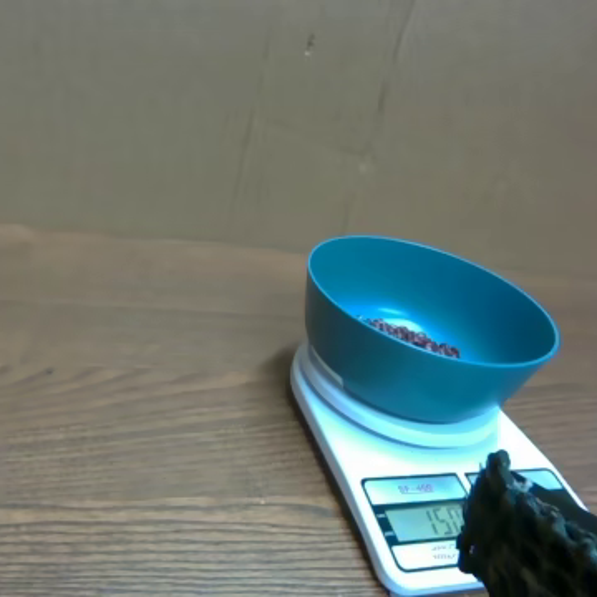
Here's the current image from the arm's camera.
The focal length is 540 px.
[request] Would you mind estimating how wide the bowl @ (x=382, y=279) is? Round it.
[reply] 5 in
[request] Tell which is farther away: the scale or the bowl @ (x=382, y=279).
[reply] The bowl
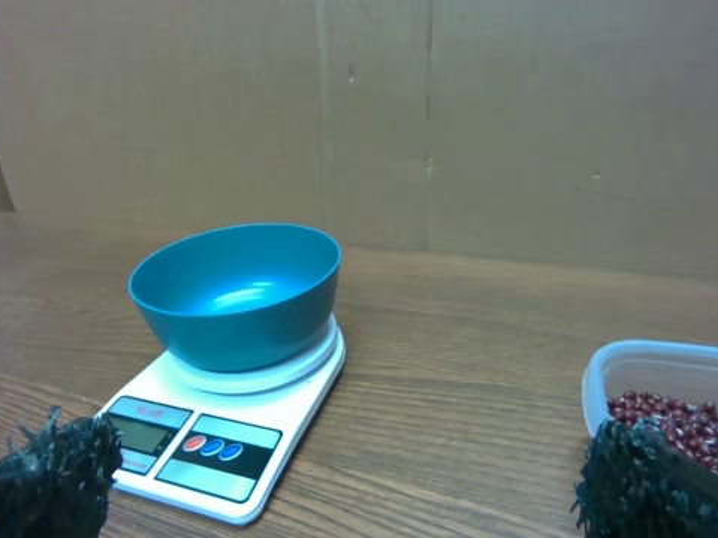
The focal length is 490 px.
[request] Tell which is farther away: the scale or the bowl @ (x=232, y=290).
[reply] The bowl
